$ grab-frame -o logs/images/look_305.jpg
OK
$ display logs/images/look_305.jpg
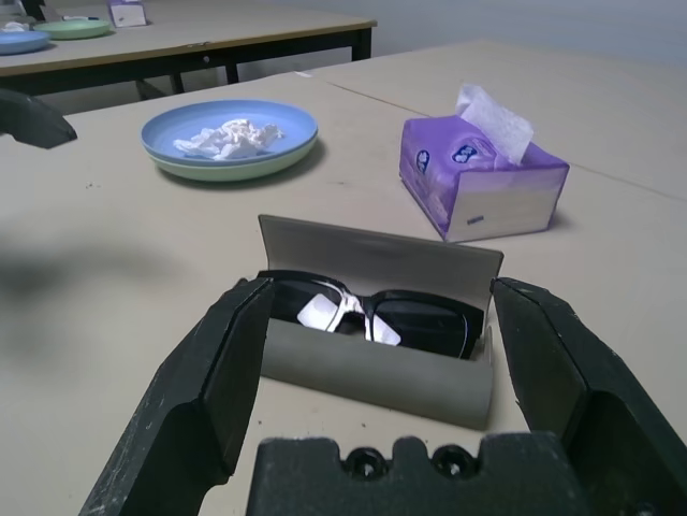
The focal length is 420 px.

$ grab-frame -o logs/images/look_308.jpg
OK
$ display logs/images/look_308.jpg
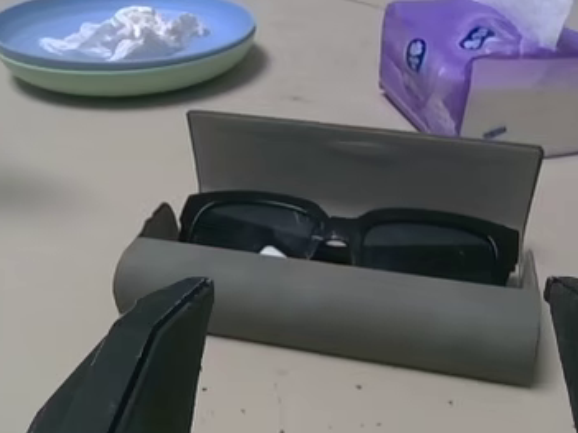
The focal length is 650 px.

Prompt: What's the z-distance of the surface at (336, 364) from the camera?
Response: 8.9 in

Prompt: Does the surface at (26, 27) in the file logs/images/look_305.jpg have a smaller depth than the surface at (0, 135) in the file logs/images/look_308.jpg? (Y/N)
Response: N

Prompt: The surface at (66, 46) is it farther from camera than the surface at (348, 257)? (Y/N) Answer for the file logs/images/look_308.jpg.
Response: Y

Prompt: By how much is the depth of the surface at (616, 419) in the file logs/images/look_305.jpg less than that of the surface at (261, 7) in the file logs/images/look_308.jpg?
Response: 22.9 in

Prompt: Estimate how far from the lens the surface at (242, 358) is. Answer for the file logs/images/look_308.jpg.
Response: 9.0 in

